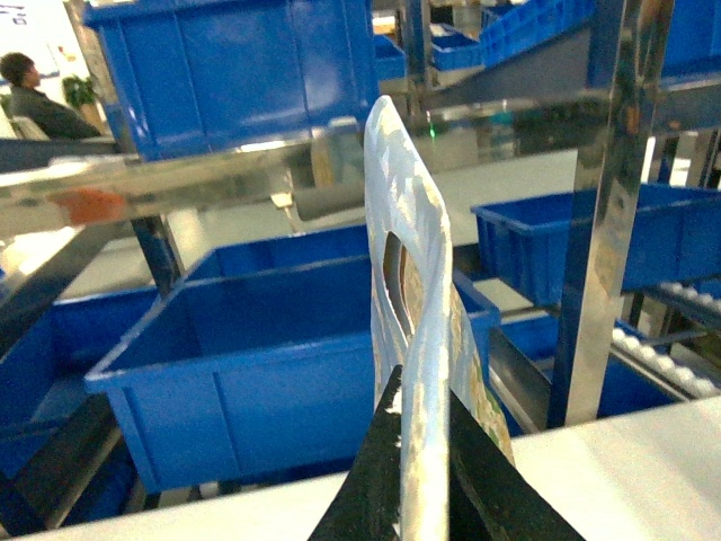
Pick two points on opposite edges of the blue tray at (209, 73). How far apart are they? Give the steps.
True span: about 31.7 cm
Edges: (115, 82), (373, 58)
Span in pixels = sqrt((373 - 115)^2 + (82 - 58)^2) = 259 px
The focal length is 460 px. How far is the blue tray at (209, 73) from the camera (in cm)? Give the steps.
Depth = focal length * true span / span in pixels = 460 * 31.7 / 259 = 56.3 cm
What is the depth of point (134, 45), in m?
0.538
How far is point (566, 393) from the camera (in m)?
0.490
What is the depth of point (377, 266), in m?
0.134
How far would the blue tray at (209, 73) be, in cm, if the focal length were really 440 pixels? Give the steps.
Depth = focal length * true span / span in pixels = 440 * 31.7 / 259 = 53.9 cm
